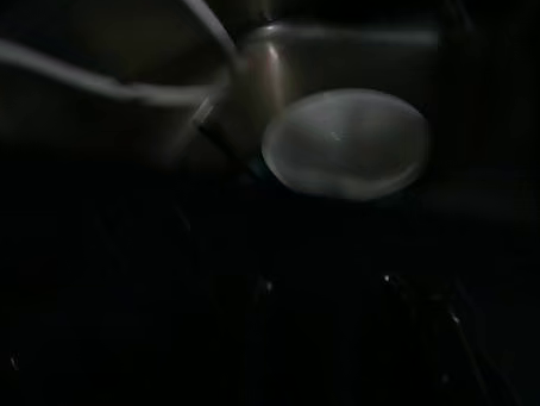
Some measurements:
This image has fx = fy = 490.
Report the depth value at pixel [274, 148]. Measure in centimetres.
Roughly 46.1 cm.
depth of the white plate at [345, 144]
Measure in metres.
0.474 m from the camera.
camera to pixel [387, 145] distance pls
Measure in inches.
Maybe 17.7 in.
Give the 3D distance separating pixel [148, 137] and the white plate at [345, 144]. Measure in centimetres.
Around 19.0 cm.
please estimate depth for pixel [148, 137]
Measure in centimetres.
Depth: 46.3 cm.
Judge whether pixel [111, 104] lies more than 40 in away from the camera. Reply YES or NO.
NO
